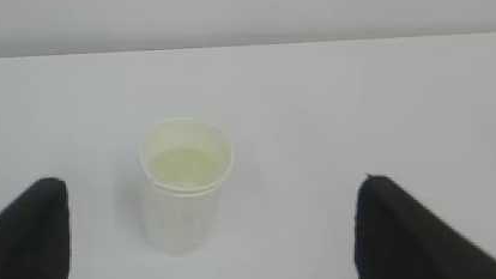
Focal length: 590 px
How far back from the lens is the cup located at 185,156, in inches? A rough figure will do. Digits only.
18
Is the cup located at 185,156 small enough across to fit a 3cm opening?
No
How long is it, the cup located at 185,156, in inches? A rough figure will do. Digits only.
4
